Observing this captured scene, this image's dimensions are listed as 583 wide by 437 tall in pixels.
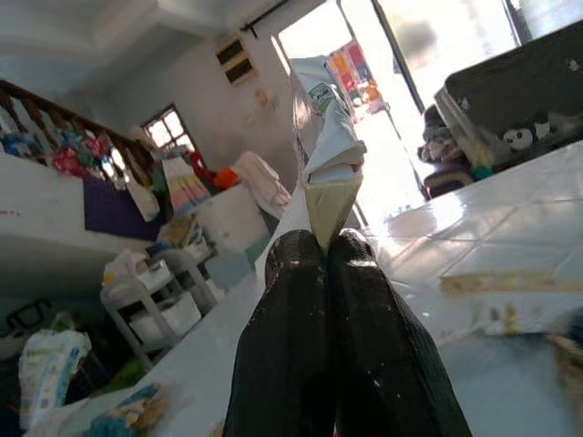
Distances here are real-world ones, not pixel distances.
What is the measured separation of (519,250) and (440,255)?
0.096 meters

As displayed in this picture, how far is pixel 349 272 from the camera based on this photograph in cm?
7.4

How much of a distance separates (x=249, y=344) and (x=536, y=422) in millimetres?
200

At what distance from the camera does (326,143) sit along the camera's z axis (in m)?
0.086

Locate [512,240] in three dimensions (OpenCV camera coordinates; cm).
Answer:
(24.0, 2.4, 40.3)

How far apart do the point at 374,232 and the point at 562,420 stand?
51.9cm

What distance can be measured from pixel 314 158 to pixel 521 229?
42.0cm

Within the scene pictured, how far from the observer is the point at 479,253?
16.24 inches

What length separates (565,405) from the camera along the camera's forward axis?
7.50 inches

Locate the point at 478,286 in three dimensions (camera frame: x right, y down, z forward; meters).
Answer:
(0.144, 0.053, 0.287)

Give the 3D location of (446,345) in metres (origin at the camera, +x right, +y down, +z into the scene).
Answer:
(0.118, 0.098, 0.284)

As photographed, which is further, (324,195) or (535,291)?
(535,291)

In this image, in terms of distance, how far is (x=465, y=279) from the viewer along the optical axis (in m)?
0.301

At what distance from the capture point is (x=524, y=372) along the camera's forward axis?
0.733ft

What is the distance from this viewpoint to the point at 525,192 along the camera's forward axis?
0.523 metres

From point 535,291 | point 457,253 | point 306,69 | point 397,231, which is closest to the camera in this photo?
point 306,69

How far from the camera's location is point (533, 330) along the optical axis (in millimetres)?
246

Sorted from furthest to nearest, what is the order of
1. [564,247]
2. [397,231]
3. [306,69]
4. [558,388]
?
[397,231]
[564,247]
[558,388]
[306,69]

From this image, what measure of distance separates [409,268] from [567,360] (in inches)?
10.12

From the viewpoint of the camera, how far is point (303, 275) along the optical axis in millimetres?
71

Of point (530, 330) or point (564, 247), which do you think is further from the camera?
point (564, 247)

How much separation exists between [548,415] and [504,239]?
0.854 ft

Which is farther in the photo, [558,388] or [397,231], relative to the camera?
[397,231]
